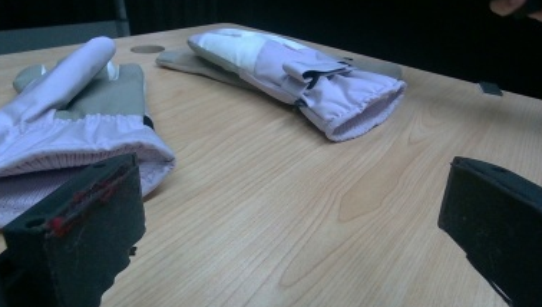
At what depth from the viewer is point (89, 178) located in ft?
0.232

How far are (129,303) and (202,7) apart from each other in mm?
1278

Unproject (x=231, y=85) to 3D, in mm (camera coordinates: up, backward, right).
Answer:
(79, -363, -46)

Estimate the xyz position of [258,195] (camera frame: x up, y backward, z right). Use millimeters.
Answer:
(-27, -201, -8)

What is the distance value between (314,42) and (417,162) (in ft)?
1.585

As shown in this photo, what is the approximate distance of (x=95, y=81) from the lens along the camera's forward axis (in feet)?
0.903

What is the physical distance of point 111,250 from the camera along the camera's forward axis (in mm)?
73

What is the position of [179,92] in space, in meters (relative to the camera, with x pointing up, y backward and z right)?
(0.066, -0.333, -0.098)

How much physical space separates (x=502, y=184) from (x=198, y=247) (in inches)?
5.28

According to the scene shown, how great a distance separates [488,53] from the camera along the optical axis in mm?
451

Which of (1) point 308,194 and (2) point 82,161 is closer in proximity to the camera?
(2) point 82,161

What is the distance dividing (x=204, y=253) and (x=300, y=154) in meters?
0.117

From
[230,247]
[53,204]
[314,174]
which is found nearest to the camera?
[53,204]

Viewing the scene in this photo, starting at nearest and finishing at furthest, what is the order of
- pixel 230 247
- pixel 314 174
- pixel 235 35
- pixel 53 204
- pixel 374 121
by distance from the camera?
pixel 53 204
pixel 230 247
pixel 314 174
pixel 374 121
pixel 235 35

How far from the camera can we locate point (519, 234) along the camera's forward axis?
6.9 centimetres

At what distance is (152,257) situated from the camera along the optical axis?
0.154 metres

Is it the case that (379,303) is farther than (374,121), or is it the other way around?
(374,121)

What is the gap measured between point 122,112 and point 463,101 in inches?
14.59

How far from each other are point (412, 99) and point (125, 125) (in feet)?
1.019

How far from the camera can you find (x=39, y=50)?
41.9 cm

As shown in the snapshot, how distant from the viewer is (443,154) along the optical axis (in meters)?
0.264

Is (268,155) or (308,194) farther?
(268,155)

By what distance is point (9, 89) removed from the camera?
31.0cm
